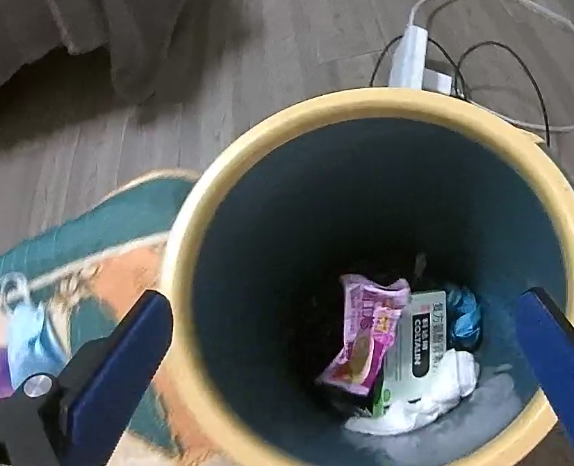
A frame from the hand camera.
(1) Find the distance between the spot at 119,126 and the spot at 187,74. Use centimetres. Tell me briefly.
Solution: The Euclidean distance from the spot at 119,126 to the spot at 187,74 measures 16 cm.
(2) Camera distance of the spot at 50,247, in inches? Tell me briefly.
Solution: The range from the camera to the spot at 50,247 is 13 in.
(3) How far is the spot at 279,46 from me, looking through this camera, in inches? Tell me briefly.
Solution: The depth of the spot at 279,46 is 27 in.
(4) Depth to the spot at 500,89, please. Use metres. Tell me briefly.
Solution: From the viewpoint of this photo, the spot at 500,89 is 0.55 m away.
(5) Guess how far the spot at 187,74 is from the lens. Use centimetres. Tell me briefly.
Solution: Looking through the camera, the spot at 187,74 is about 73 cm away.
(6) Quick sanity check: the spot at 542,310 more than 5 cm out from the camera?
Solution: yes
